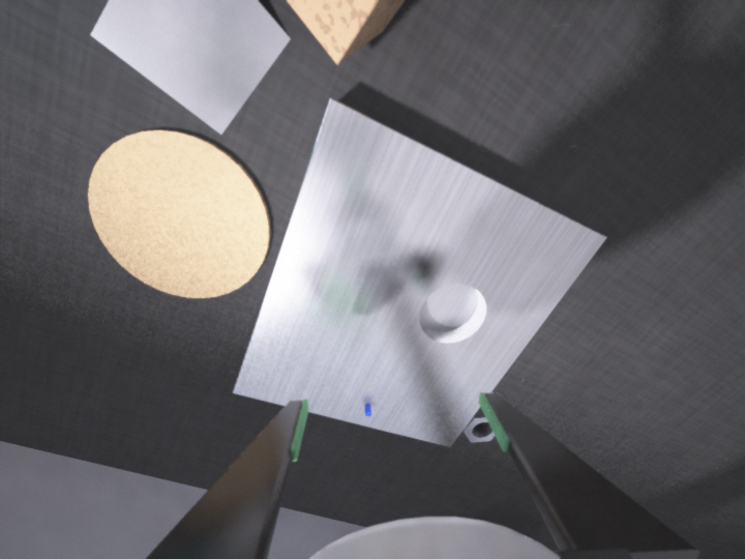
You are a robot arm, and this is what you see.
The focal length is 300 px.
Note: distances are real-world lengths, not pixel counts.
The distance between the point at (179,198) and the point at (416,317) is 13.8 centimeters.
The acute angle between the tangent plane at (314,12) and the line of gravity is 44°.
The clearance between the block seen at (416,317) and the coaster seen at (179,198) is 0.8 centimeters.
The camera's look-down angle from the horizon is 66°.
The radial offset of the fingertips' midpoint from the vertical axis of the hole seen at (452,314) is 4.1 centimeters.
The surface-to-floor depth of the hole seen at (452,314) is 1.2 centimeters.
